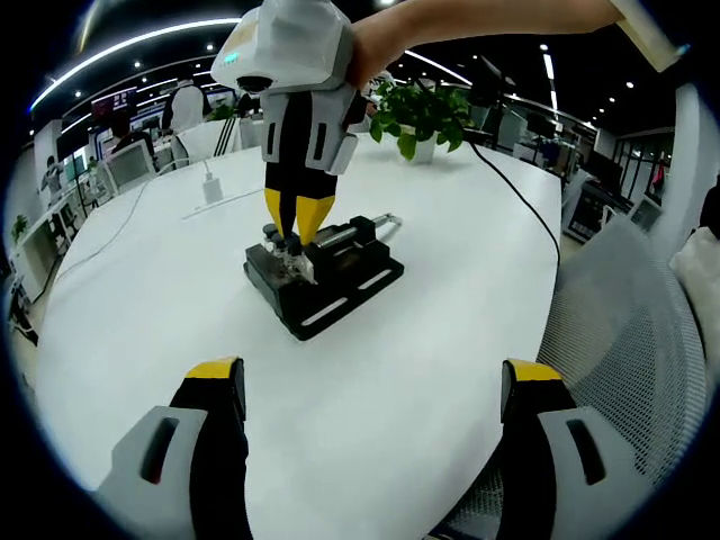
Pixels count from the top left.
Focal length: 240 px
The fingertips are 7 centimeters off the tabletop.
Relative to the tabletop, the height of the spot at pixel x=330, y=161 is 14 centimeters.
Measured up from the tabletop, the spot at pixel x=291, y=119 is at 17 centimeters.
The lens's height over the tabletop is 18 centimeters.
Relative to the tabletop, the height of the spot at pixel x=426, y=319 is 0 centimeters.
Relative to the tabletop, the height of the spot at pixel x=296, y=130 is 16 centimeters.
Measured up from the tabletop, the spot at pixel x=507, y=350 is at 0 centimeters.
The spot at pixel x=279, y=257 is 5 centimeters above the tabletop.
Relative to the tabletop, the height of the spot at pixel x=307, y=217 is 10 centimeters.
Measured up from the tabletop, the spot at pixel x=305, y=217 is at 10 centimeters.
